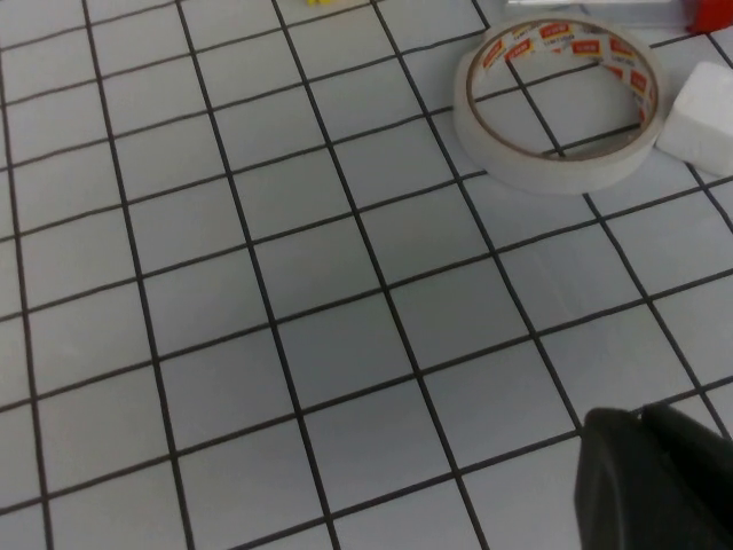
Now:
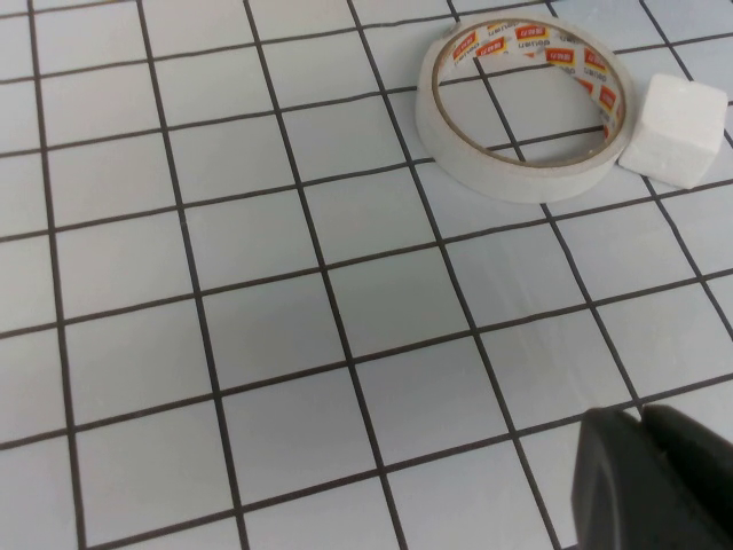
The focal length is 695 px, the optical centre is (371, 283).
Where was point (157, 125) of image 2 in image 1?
[222, 170]
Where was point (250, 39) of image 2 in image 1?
[298, 79]
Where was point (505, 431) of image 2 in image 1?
[572, 428]
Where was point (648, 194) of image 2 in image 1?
[696, 183]
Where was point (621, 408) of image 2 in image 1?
[685, 397]
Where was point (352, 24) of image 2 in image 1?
[391, 52]
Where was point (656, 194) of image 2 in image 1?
[704, 183]
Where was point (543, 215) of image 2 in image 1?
[592, 216]
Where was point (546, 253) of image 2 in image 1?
[599, 253]
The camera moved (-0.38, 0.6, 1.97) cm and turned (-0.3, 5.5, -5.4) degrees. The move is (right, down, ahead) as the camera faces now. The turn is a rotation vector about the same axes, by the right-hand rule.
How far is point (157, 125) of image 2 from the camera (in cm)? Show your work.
Same point in image 1: (222, 170)
Lens distortion: small
Corrected for the turn = (222, 170) rotated by (0.3, -5.5, 5.4) degrees = (162, 146)
Shift in y = 146 - 125 = 21 px
Pixels from centre = 146 - 283 = -137 px
Depth = (focal length * move down - pixels from centre * move ahead) / shift = (695 * 0.6 - (-137) * 1.97) / 21 = (417 - (-269.89)) / 21 = 686.89 / 21 = 32.7 cm
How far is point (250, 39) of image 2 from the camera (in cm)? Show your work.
Same point in image 1: (298, 79)
Lens distortion: small
Corrected for the turn = (298, 79) rotated by (0.3, -5.5, 5.4) degrees = (250, 63)
Shift in y = 63 - 39 = 24 px
Pixels from centre = 63 - 283 = -220 px
Depth = (focal length * move down - pixels from centre * move ahead) / shift = (695 * 0.6 - (-220) * 1.97) / 24 = (417 - (-433.4)) / 24 = 850.4 / 24 = 35.4 cm
